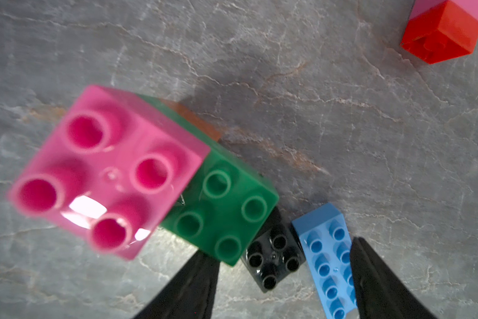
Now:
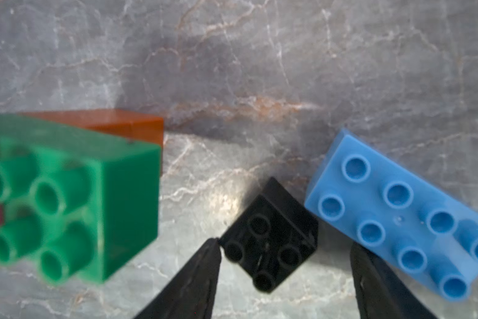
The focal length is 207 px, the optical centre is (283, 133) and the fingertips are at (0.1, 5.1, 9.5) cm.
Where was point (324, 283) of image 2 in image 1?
[286, 289]
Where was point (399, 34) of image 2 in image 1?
[378, 155]
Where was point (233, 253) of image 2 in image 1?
[256, 261]
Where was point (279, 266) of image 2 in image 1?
[282, 272]
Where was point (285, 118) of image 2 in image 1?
[308, 172]
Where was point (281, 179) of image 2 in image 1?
[289, 210]
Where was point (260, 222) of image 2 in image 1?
[282, 239]
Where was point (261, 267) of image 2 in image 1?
[272, 269]
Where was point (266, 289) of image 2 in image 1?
[269, 288]
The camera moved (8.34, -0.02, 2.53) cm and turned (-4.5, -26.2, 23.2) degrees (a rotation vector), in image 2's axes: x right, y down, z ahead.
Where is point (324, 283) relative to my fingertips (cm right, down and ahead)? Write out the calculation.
Same point in image 1: (286, 289)
Lens distortion: small
With the camera's turn undone = (286, 289) rotated by (4.5, 26.2, -23.2) degrees = (454, 256)
Shift in x = 454 - 324 = 130 px
Pixels from centre = 454 - 283 = 171 px
Depth = (focal length * move right - pixels from centre * move ahead) / shift = (207 * 8.34 - 171 * 2.53) / 130 = (1726.38 - 432.63) / 130 = 1293.75 / 130 = 10.0 cm
Right of the camera ~ 2.0 cm
Down from the camera ~ 6.8 cm
From the fingertips = (right, down, depth) - fingertips = (2.0, 6.8, 10.0) - (0.1, 5.1, 9.5) = (1.9, 1.7, 0.5) cm
Between the fingers? maybe
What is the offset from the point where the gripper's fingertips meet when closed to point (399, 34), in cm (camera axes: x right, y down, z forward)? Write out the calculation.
Same point in image 1: (378, 155)
Lens distortion: small
With the camera's turn undone = (378, 155) rotated by (4.5, 26.2, -23.2) degrees = (532, 63)
Shift in x = 532 - 399 = 133 px
Pixels from centre = 532 - 283 = 249 px
Depth = (focal length * move right - pixels from centre * move ahead) / shift = (207 * 8.34 - 249 * 2.53) / 133 = (1726.38 - 629.97) / 133 = 1096.41 / 133 = 8.2 cm
Right of the camera ~ 4.6 cm
Down from the camera ~ -3.7 cm
From the fingertips = (right, down, depth) - fingertips = (4.6, -3.7, 8.2) - (0.1, 5.1, 9.5) = (4.5, -8.8, -1.3) cm
Between the fingers? no
